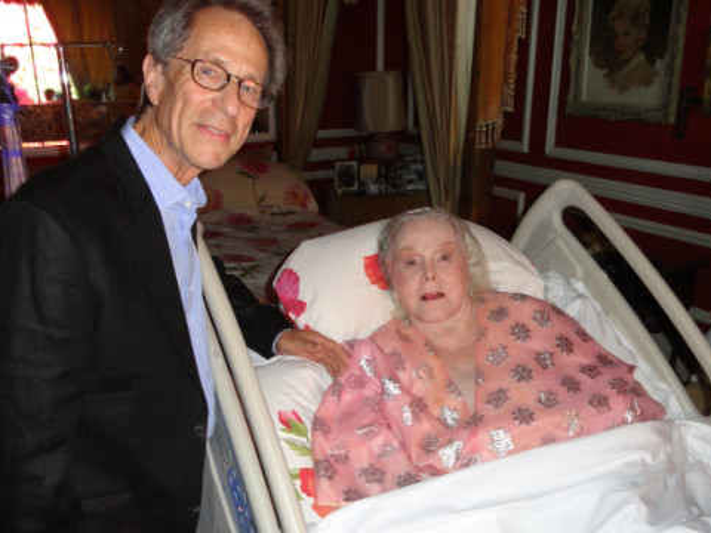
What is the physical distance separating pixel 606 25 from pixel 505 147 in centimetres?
108

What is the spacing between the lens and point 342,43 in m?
5.11

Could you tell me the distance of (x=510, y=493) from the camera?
1.22 m

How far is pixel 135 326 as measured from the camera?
943mm

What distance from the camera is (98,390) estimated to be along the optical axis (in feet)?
3.13

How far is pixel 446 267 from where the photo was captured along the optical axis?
168 cm

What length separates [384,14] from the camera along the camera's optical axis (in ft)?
16.9

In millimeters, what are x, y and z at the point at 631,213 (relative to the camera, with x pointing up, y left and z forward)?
(318, -1666, 3507)

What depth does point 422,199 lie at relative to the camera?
447 centimetres

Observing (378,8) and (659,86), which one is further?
(378,8)

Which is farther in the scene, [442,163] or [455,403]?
[442,163]

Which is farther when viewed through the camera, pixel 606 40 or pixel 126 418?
pixel 606 40

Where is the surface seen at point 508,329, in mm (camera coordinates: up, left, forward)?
(-180, -437, 1649)

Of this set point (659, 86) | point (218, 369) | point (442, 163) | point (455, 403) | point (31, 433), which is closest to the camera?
point (31, 433)

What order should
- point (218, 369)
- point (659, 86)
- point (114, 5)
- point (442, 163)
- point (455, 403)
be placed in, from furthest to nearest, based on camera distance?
point (114, 5) → point (659, 86) → point (442, 163) → point (455, 403) → point (218, 369)

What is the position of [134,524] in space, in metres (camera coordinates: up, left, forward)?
(-0.49, 0.42, 1.08)

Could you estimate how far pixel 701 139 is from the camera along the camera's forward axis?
307cm

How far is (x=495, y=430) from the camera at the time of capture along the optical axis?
4.48ft

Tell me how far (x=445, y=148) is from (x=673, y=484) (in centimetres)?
165

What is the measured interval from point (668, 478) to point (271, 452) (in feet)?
3.01

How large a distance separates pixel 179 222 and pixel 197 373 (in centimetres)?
30

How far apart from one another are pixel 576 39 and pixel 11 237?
3.53 m

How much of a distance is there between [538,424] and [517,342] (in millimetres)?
281
